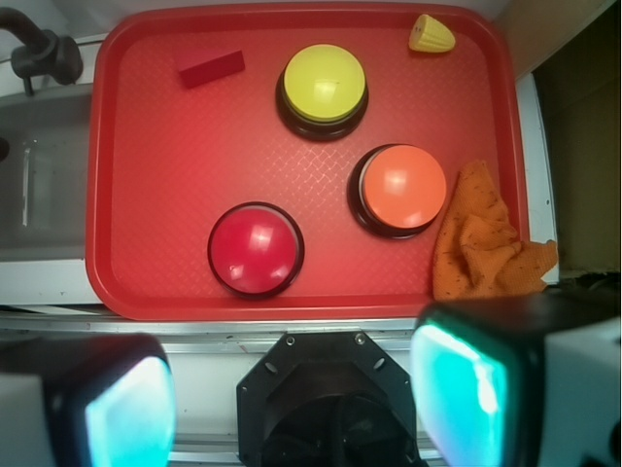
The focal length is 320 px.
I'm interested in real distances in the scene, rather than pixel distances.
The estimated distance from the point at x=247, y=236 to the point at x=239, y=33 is 8 in.
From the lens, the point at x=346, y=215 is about 12 in away.
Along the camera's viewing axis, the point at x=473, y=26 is 12 in out.
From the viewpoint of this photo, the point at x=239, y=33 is 12 in away.
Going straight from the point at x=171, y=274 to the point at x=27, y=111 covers 9 in.
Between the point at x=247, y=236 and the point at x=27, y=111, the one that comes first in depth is the point at x=247, y=236.
